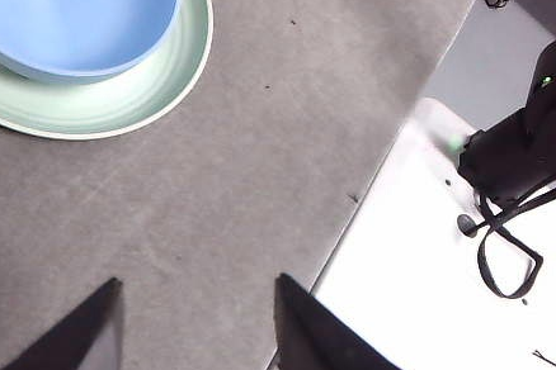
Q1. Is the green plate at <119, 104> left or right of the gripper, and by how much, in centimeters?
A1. 5.5 cm to the left.

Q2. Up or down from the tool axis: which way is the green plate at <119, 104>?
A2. Down.

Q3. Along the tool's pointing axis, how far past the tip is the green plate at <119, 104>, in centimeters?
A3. 26.3 cm.

